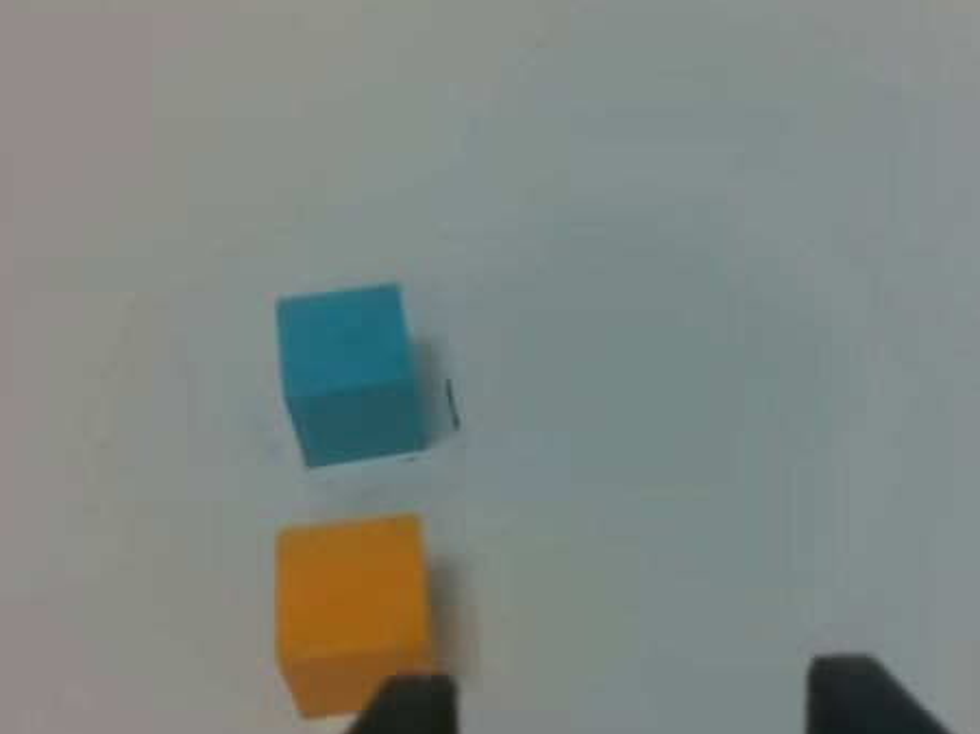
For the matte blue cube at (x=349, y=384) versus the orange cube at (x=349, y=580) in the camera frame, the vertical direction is up.
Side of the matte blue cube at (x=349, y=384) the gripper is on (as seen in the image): right
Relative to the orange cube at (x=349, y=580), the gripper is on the right.
